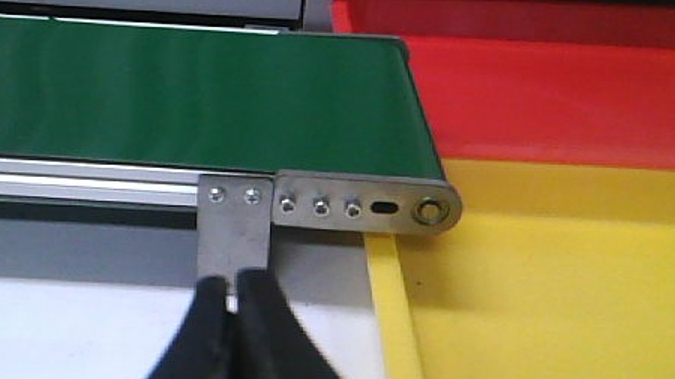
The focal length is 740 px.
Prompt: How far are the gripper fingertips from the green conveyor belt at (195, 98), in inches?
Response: roughly 10.5 in

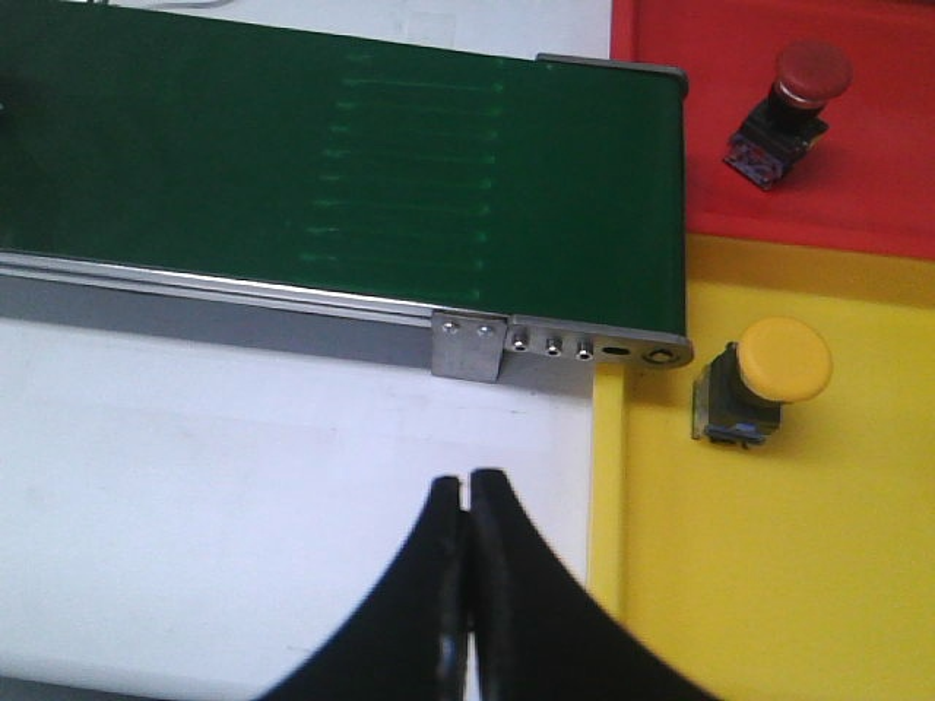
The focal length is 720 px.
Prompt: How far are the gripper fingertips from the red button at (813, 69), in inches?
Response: roughly 13.7 in

